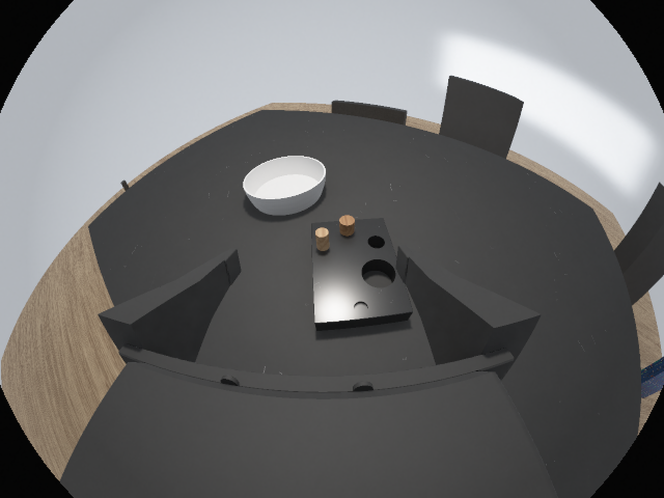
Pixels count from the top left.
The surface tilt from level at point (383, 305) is 0 deg.
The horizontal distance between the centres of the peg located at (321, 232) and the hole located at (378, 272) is 78 mm.
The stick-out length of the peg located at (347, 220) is 19 mm.
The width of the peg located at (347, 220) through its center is 20 mm.
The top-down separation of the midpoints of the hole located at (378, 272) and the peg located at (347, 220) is 78 mm.
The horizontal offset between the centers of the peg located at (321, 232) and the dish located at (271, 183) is 174 mm.
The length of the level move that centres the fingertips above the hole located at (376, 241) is 123 mm.
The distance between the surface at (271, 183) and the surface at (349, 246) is 243 mm.
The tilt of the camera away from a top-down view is 41 deg.
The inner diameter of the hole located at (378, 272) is 41 mm.
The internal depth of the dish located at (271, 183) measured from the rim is 39 mm.
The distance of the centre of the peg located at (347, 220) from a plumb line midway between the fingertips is 129 mm.
